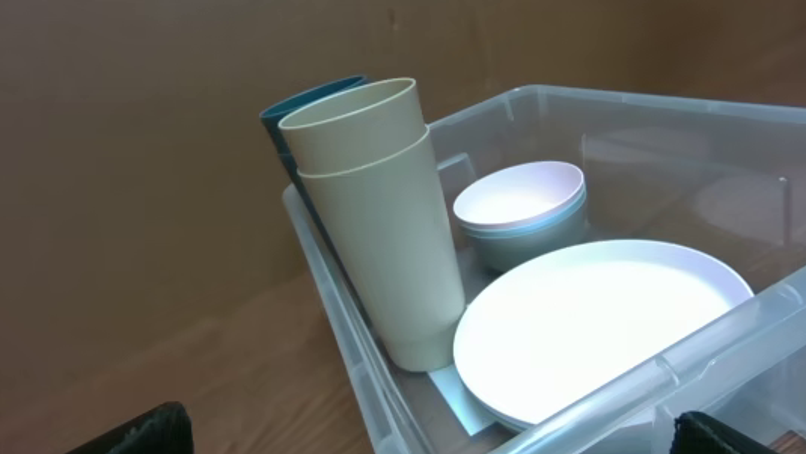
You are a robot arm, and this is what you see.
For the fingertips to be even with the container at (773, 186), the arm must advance 213 mm.
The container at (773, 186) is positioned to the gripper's right.
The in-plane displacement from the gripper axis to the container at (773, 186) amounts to 205 mm to the right and 20 mm down.
